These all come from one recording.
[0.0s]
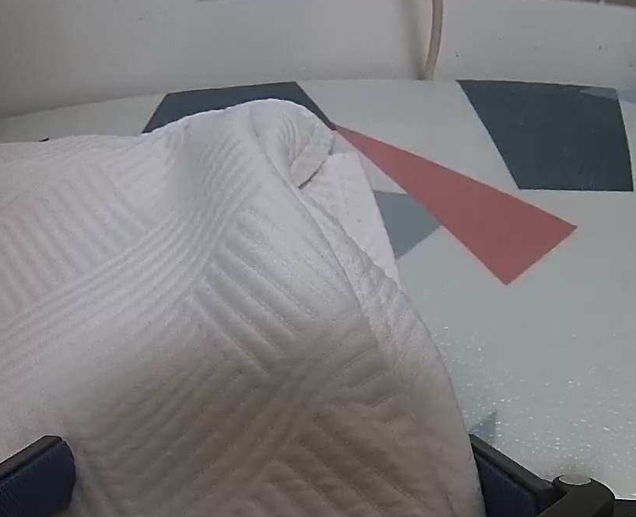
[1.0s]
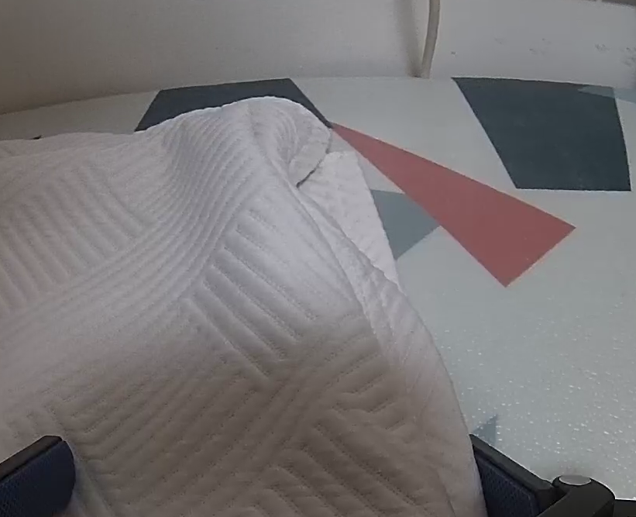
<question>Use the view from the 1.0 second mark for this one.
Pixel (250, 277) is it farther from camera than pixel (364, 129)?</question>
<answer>no</answer>
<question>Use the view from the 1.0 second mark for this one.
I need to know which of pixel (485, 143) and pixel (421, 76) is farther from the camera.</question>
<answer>pixel (421, 76)</answer>
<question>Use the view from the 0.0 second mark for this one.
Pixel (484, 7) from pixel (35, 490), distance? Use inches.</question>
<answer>~13.6 inches</answer>
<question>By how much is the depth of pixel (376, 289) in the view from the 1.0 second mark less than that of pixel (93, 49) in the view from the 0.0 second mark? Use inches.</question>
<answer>7.2 inches</answer>
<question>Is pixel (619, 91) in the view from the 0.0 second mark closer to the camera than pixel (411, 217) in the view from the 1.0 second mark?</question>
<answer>no</answer>
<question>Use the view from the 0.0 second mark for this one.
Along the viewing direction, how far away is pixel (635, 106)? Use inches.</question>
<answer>~12.8 inches</answer>
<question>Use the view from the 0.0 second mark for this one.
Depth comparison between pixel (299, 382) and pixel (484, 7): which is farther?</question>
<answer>pixel (484, 7)</answer>
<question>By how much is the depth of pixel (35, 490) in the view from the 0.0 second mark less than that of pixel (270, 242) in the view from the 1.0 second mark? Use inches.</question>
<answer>2.6 inches</answer>
